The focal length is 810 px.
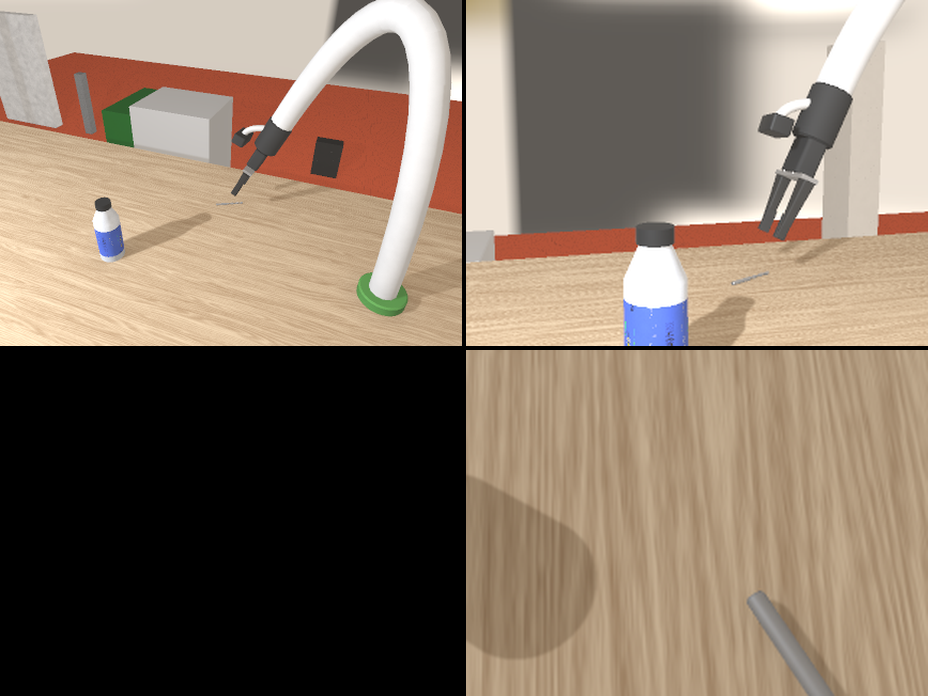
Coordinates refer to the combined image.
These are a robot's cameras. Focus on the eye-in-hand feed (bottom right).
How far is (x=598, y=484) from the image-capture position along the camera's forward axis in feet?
0.700

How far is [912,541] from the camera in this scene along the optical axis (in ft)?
0.645

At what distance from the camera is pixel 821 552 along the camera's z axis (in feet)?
0.652

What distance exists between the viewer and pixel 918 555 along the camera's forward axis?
0.195m
